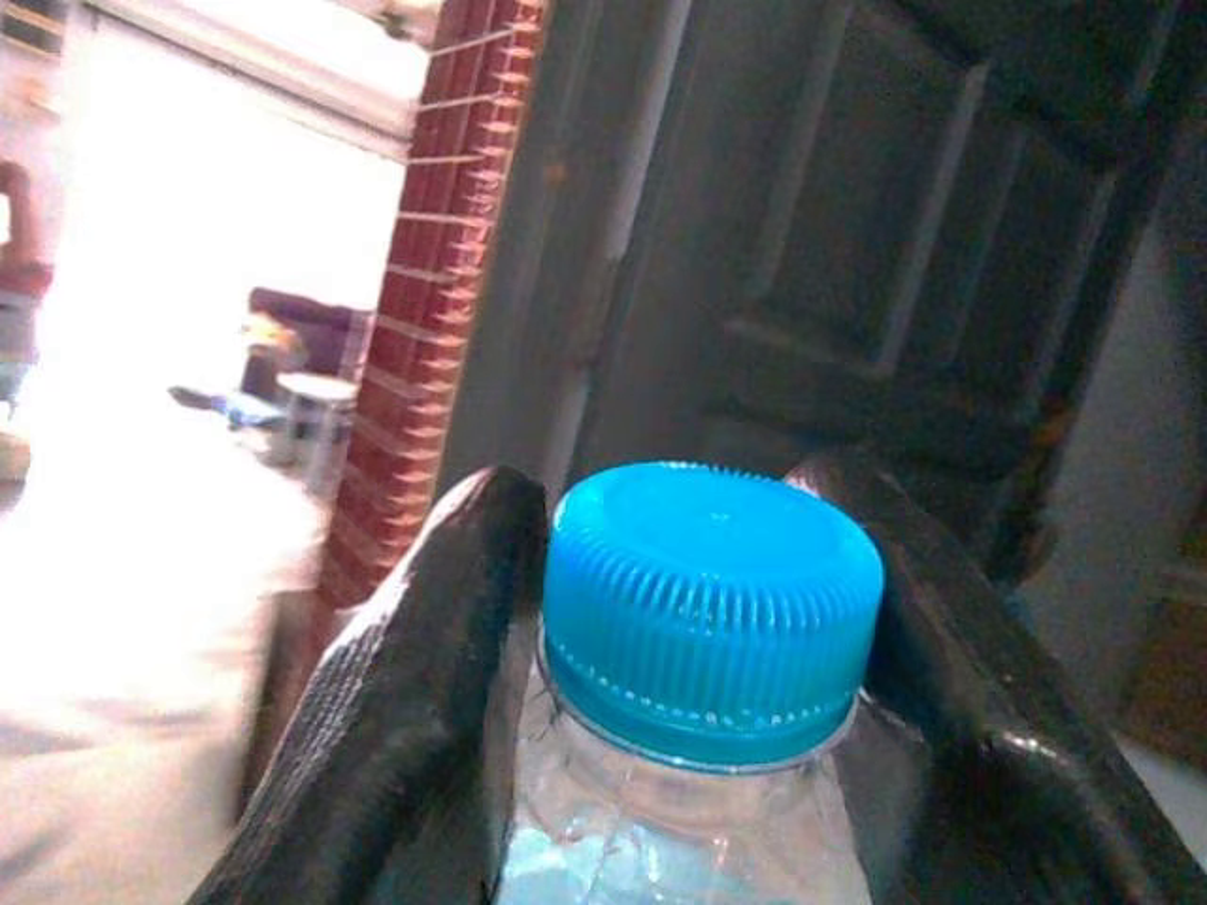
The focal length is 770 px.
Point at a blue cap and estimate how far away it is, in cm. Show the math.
Location: (713, 594)
Endpoints: (546, 584), (867, 652)
Size in pixels = sqrt((867 - 546)^2 + (652 - 584)^2) = 328 px
Real size ≈ 2.9 cm
Distance = focal length * real size / size in pixels = 770 * 2.9 / 328 = 6.8 cm
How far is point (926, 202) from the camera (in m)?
0.866
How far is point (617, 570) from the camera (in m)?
0.066
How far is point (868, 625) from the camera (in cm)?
6.6
